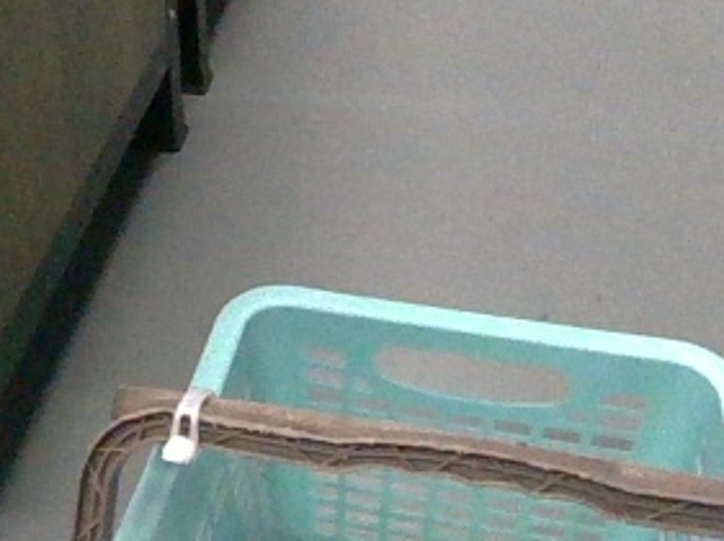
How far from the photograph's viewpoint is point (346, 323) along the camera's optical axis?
60.3 centimetres

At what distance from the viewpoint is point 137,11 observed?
854 mm

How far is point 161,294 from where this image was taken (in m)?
0.82

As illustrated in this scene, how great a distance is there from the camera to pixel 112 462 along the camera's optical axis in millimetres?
380

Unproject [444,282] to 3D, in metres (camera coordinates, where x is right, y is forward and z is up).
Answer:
(0.066, 0.848, -0.008)

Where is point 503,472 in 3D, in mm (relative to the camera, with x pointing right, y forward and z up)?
(47, 363, -67)

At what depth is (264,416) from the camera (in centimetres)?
37.6

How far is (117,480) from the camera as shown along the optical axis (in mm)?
383

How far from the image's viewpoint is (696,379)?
1.880 feet

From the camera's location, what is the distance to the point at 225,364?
1.847ft

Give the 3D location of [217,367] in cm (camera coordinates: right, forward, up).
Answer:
(-7.8, 56.2, -5.1)

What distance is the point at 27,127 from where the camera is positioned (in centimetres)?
62.4
